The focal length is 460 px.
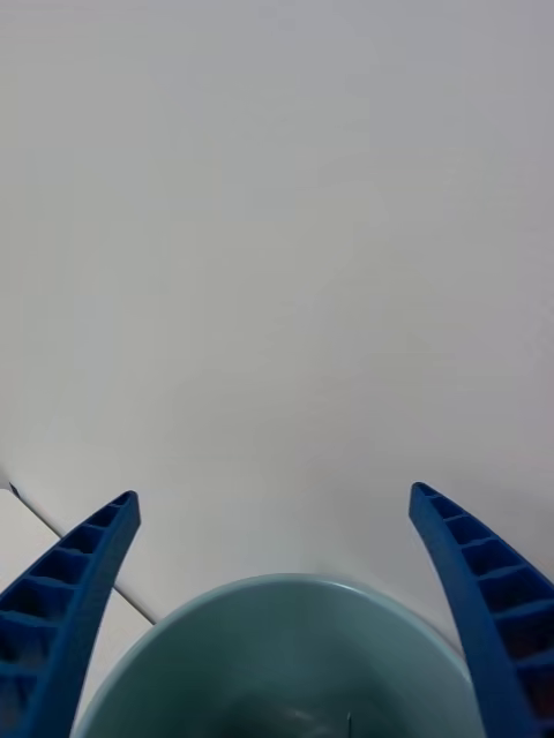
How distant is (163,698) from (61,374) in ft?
0.846

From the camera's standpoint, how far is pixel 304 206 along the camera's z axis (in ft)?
0.568

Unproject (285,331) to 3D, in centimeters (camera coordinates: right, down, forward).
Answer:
(0.6, -1.8, 20.0)

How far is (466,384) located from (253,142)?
12.3 cm

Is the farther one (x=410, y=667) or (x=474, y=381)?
(x=410, y=667)

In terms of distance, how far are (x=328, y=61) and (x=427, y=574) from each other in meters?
0.200

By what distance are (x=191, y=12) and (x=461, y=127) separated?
12.0cm

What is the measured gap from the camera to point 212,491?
28.4 cm

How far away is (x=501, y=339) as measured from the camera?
0.143 m

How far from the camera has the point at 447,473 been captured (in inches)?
6.67

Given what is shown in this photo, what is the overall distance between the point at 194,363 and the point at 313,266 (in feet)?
0.327

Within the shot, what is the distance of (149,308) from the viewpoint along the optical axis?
0.261 m

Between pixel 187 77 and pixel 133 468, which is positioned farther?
pixel 133 468

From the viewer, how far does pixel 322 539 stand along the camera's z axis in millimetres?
230

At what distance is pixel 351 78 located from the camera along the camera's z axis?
0.477 feet

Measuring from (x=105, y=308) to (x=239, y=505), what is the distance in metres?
0.152

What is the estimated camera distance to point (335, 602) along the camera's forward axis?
0.223 meters

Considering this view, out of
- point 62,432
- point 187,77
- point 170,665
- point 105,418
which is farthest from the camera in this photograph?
point 62,432

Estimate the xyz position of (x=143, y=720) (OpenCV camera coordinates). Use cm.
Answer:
(-5.9, 16.1, 20.6)

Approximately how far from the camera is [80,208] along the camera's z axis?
0.900 ft

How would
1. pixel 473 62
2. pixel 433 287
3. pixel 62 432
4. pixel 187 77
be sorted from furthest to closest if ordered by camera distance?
pixel 62 432 → pixel 187 77 → pixel 433 287 → pixel 473 62

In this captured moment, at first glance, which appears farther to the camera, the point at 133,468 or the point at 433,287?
the point at 133,468

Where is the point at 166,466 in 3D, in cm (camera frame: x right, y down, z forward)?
(-7.3, 6.5, 31.4)
